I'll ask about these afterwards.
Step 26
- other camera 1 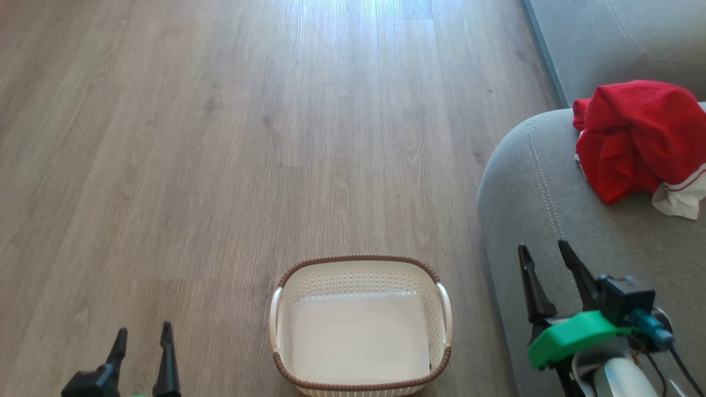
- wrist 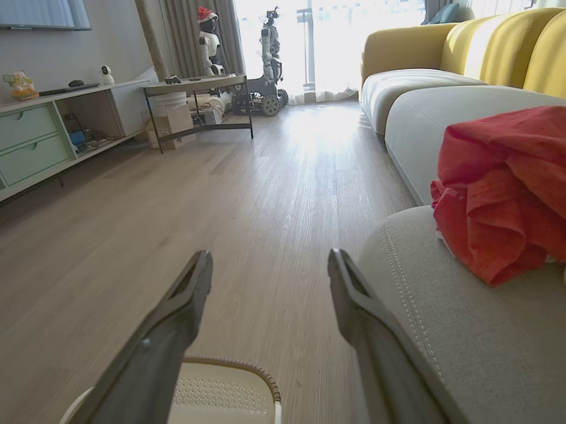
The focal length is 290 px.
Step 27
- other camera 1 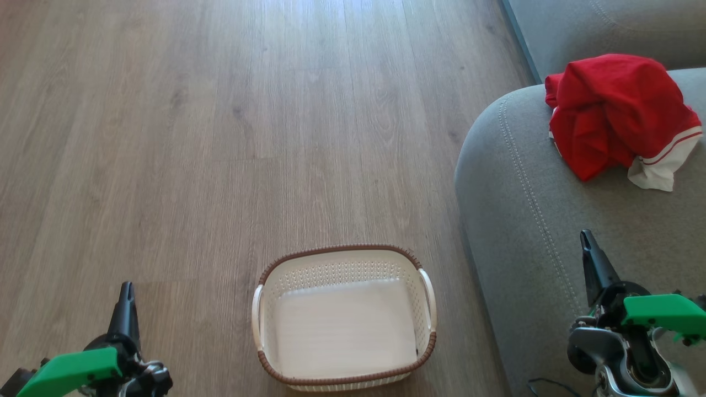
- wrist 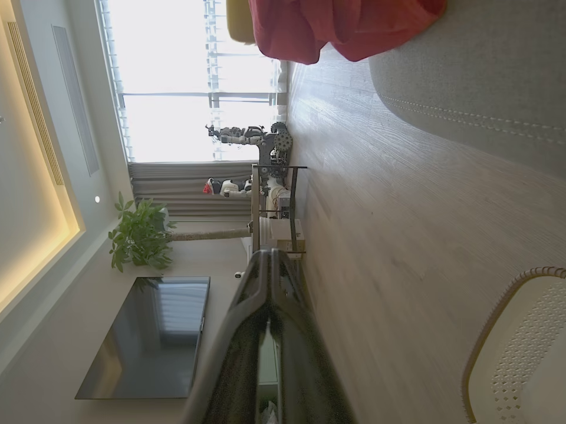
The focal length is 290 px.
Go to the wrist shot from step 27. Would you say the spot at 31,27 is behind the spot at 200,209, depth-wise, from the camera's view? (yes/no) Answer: No
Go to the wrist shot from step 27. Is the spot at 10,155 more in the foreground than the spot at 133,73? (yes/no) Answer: Yes
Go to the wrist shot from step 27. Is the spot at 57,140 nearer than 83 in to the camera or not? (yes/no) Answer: No
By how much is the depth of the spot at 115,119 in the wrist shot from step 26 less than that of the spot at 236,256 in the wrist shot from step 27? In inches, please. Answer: 53.8 in
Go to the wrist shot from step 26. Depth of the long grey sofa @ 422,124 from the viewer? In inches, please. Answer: 41.3 in
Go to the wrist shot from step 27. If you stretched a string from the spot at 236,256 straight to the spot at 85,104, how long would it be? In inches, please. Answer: 108.6 in
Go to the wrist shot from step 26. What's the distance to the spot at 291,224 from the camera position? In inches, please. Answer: 45.1 in
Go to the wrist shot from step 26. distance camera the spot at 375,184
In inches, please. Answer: 54.7 in
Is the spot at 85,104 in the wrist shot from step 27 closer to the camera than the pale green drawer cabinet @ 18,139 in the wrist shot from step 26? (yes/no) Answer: No
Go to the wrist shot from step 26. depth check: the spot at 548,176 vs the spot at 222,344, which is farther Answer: The spot at 222,344
